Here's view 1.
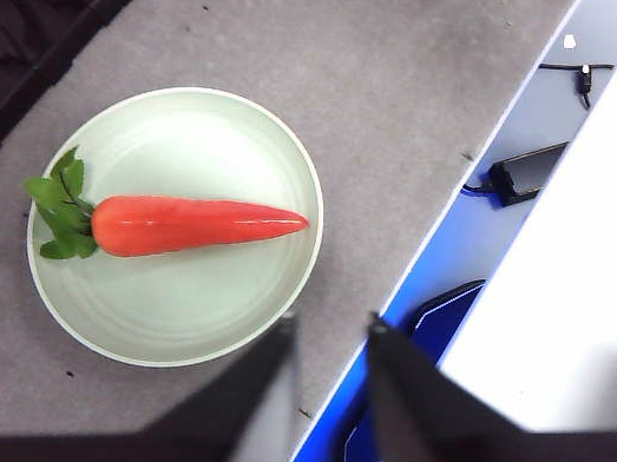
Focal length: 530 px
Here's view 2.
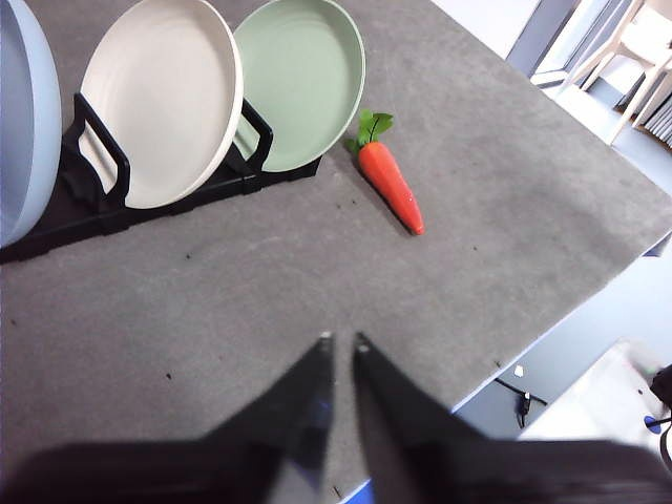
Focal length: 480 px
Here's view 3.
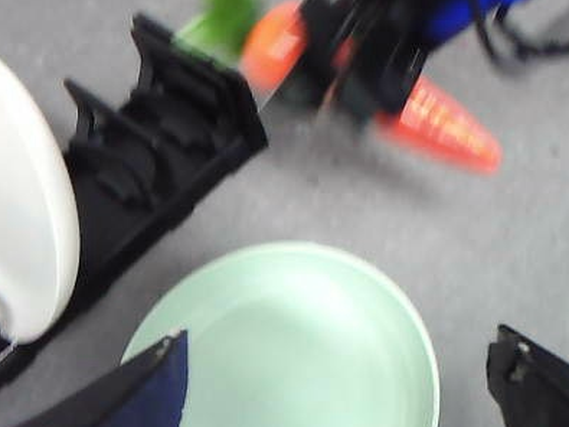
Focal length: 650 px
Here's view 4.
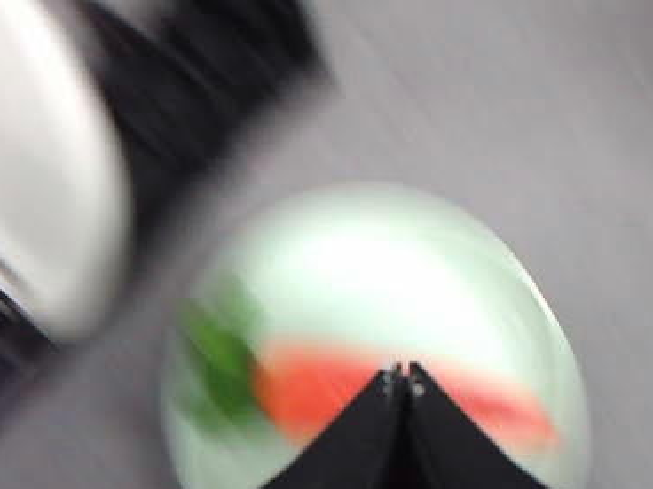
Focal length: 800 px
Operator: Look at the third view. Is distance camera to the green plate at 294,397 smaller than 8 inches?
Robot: No.
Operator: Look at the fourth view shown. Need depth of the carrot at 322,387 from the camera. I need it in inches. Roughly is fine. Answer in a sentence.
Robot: The carrot at 322,387 sits 15 inches from the camera.
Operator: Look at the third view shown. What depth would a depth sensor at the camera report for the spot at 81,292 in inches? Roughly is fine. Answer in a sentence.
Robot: Seen from the camera, the spot at 81,292 lies at a depth of 18 inches.
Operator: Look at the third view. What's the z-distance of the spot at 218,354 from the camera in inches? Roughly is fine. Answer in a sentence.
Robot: From where the picture was taken, the spot at 218,354 is about 17 inches away.
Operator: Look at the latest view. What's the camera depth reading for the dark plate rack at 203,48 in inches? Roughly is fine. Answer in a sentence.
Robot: Looking through the camera, the dark plate rack at 203,48 is about 20 inches away.
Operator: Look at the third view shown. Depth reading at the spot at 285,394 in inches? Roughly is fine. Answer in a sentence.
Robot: The distance from the camera to the spot at 285,394 is 16 inches.
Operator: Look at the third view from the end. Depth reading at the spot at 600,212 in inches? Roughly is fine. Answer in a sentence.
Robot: The camera sees the spot at 600,212 at a depth of 29 inches.
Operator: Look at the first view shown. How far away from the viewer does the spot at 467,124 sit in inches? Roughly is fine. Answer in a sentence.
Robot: The camera is separated from the spot at 467,124 by 16 inches.
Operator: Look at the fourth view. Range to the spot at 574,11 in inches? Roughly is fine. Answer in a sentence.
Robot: Seen from the camera, the spot at 574,11 lies at a depth of 20 inches.
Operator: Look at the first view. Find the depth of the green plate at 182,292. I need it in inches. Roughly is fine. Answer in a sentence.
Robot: The distance from the camera to the green plate at 182,292 is 15 inches.
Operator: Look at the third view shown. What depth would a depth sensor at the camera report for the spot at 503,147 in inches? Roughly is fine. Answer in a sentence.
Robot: Relative to the camera, the spot at 503,147 sits at a depth of 19 inches.
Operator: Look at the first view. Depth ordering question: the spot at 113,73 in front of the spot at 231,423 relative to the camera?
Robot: No.
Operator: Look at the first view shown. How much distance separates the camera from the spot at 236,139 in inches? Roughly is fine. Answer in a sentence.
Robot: The depth of the spot at 236,139 is 16 inches.
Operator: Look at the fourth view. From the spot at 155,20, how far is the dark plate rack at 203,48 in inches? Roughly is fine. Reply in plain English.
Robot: Straight-line distance, the spot at 155,20 to the dark plate rack at 203,48: 2 inches.
